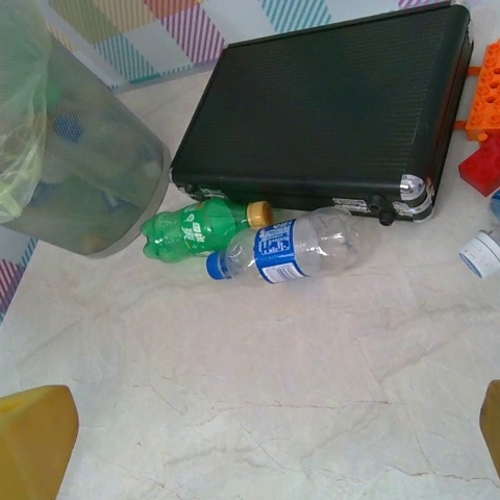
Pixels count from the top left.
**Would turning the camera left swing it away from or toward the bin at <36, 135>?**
Toward

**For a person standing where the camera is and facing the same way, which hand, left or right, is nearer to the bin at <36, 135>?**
Left

